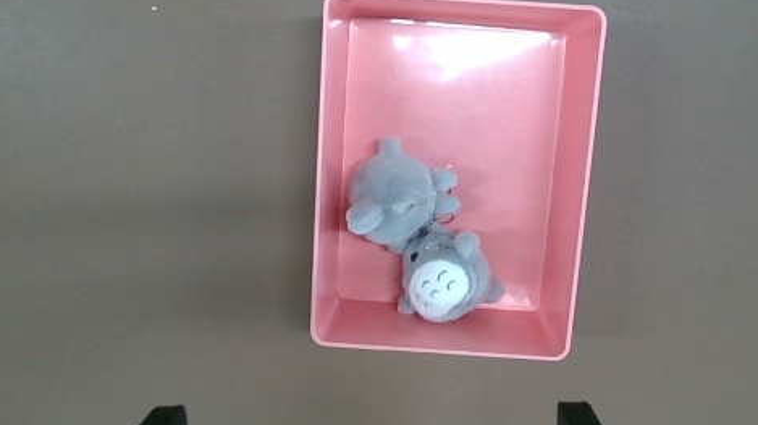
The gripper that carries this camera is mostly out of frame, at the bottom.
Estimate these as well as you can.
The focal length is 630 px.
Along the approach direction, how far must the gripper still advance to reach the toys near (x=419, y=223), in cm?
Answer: 45
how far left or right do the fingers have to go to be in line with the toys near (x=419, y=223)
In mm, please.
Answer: 20 to the right
